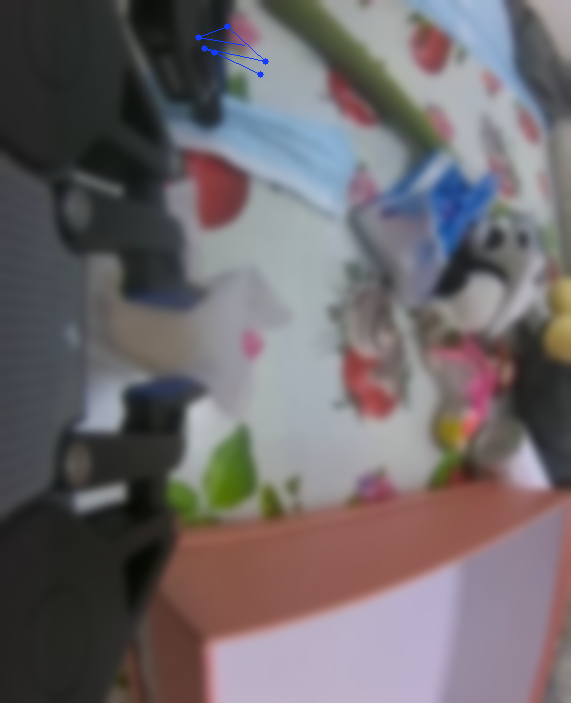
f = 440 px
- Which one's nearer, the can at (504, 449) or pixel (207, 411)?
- pixel (207, 411)
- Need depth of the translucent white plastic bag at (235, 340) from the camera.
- roughly 15.2 cm
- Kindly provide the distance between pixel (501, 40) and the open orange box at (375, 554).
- roughly 85.8 cm
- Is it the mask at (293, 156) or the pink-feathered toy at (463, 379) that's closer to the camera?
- the mask
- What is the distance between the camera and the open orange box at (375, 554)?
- roughly 19.7 cm
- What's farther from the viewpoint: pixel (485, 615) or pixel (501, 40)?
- pixel (501, 40)
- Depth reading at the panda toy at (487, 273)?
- roughly 34.0 cm
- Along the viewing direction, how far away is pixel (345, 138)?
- roughly 33.0 cm
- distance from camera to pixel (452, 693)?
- roughly 34.4 cm
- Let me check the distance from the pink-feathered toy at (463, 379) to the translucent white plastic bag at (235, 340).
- roughly 27.5 cm
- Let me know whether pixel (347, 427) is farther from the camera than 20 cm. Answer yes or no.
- yes
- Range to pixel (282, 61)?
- roughly 30.0 cm
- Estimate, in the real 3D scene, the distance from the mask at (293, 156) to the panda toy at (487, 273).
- roughly 18.9 cm
